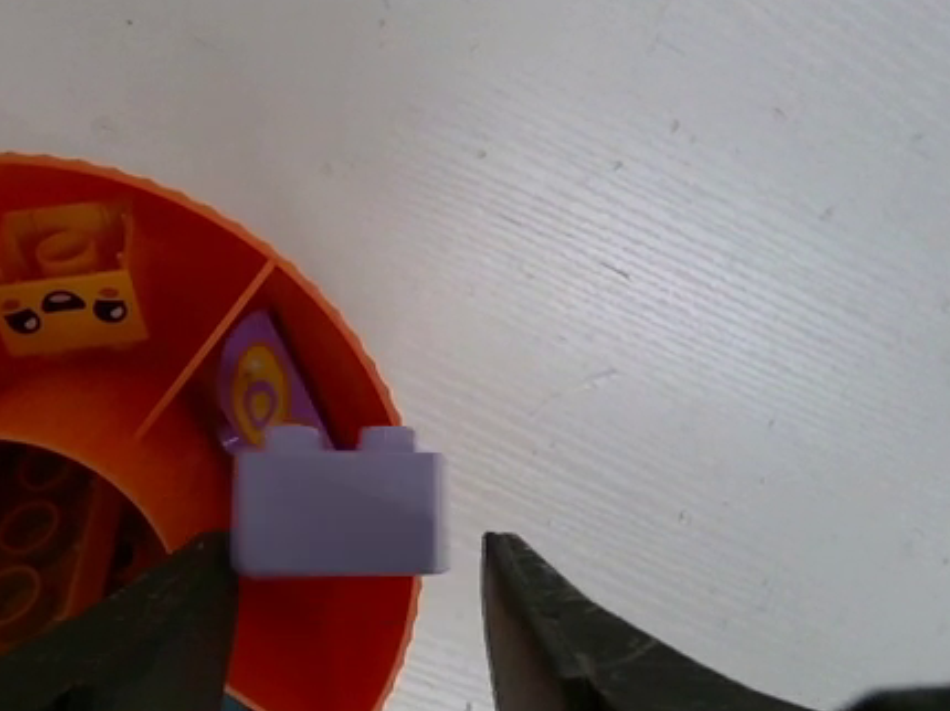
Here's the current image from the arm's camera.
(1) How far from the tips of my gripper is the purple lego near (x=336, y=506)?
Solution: About 0.023 meters
